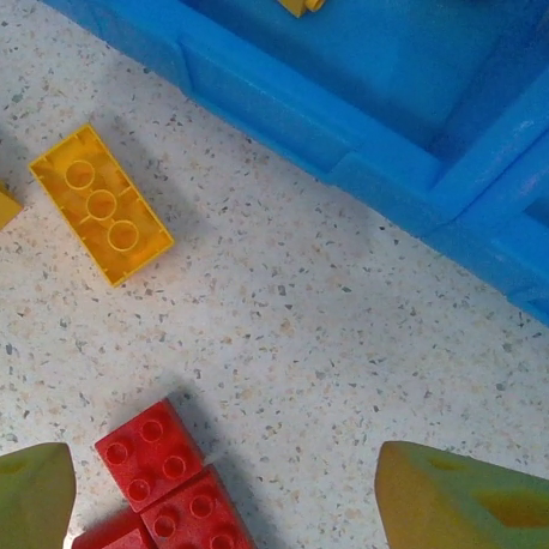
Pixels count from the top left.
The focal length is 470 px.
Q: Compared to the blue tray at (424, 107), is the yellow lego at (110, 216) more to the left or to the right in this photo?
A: left
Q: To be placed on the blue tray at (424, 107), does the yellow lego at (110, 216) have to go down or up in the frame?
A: up
